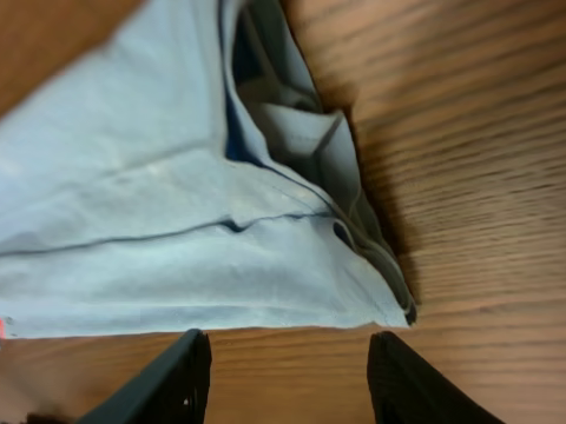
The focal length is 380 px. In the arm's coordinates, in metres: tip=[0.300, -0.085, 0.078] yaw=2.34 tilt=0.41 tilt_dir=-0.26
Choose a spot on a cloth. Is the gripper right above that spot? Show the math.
Cloth: pixel (151, 207)
Going straight down, the gripper lands at: (354, 193)
Offset right in the image ≈ -0.111 m
Offset up in the image ≈ -0.040 m
Image right, in the arm's axes = (cos(yaw), sin(yaw)) = (cos(2.34), sin(2.34)) = (-0.696, 0.718)
Image up, in the arm's axes = (-sin(yaw), cos(yaw)) = (-0.718, -0.696)
Move = offset right × image right + offset up × image up = -0.111 × (-0.696, 0.718) + (-0.040) × (-0.718, -0.696) = (0.106, -0.052) m
New position = tip + move = (0.300, -0.085) + (0.106, -0.052) = (0.406, -0.137) m
Distance to move = √(0.106² + (-0.052)²) = 0.118 m
Lined up (within 0.02 m)? 0.118 ≥ 0.02, so no
